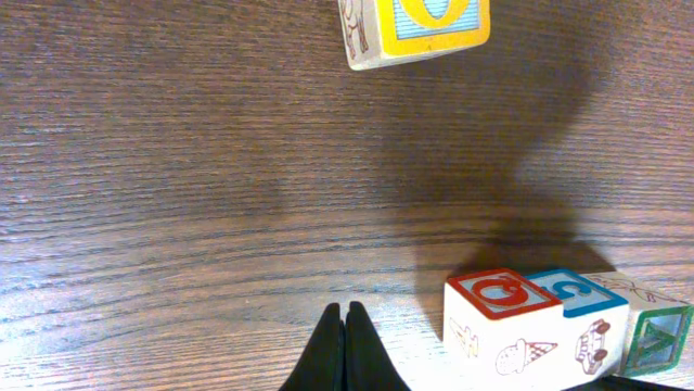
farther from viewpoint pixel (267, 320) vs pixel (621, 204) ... Pixel (621, 204)
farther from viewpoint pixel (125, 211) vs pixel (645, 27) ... Pixel (645, 27)
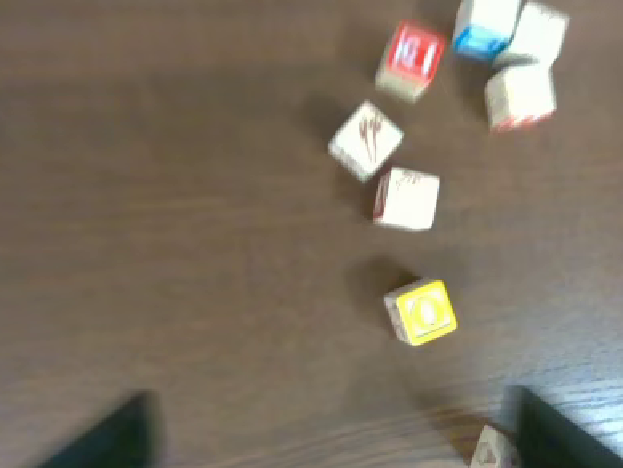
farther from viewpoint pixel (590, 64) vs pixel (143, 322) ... Pixel (590, 64)
